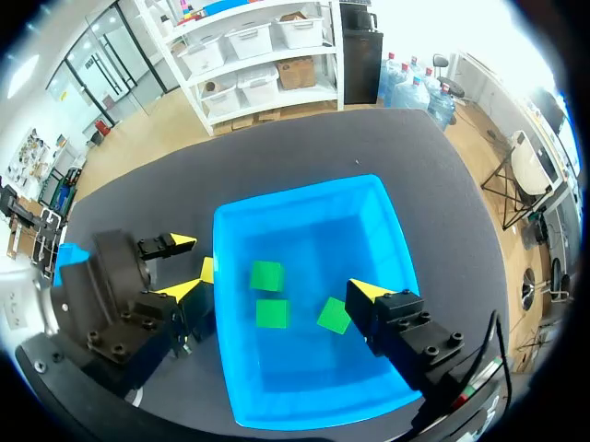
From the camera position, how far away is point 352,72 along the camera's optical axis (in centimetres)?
110.3

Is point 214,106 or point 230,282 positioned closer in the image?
point 230,282

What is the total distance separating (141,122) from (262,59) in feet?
8.004

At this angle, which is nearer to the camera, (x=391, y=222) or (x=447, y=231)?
(x=391, y=222)

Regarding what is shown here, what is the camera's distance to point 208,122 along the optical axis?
1.367 m

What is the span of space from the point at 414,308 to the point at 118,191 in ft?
1.921

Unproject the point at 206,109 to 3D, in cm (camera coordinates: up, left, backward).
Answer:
(87.3, 63.0, -134.5)

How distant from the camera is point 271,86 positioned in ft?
3.789

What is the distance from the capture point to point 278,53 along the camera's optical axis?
926mm

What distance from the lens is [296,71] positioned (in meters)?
1.175

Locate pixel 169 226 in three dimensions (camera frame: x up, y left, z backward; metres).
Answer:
(-0.018, 0.190, -0.285)

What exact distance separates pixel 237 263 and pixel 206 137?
165.3 centimetres

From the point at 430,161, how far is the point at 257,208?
284mm

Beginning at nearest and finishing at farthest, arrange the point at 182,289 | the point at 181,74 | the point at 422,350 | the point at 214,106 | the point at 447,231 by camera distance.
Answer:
1. the point at 422,350
2. the point at 182,289
3. the point at 447,231
4. the point at 181,74
5. the point at 214,106

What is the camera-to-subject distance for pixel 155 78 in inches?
81.50

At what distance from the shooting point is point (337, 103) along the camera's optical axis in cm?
131.7

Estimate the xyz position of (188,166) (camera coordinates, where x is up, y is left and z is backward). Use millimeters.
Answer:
(94, 183, -336)

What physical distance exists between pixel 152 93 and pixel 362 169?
373.4 cm

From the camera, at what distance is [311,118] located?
32.8 cm

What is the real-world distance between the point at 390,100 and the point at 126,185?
63.90 inches

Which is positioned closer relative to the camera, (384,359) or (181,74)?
(384,359)

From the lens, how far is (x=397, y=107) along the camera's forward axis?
41.71 inches

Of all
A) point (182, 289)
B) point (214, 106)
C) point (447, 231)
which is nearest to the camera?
point (182, 289)
